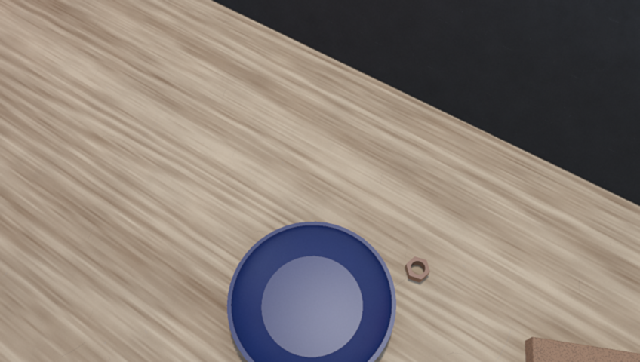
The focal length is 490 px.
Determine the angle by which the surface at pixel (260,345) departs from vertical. 60 degrees
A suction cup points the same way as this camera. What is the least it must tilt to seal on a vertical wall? 61 degrees
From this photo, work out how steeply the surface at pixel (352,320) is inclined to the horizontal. 0 degrees
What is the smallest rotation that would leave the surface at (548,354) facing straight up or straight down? 0 degrees
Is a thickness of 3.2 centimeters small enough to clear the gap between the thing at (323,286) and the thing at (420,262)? no
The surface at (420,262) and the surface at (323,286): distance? 9.1 centimeters
